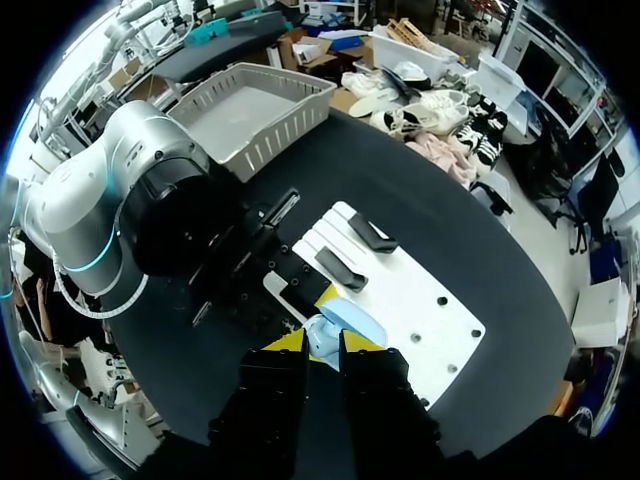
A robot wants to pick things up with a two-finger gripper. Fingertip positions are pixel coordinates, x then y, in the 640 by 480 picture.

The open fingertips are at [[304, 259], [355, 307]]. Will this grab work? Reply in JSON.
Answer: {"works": false, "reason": "slips"}

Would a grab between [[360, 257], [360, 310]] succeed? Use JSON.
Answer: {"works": true}

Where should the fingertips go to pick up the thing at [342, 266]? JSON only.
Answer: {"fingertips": [[313, 252], [361, 299]]}

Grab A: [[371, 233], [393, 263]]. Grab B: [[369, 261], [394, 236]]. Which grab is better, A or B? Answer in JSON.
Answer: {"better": "B", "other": "finger_hits_object"}

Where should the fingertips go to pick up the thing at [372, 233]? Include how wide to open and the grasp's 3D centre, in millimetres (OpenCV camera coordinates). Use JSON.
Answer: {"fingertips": [[359, 250], [379, 227]], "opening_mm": 42, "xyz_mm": [59, -16, 271]}

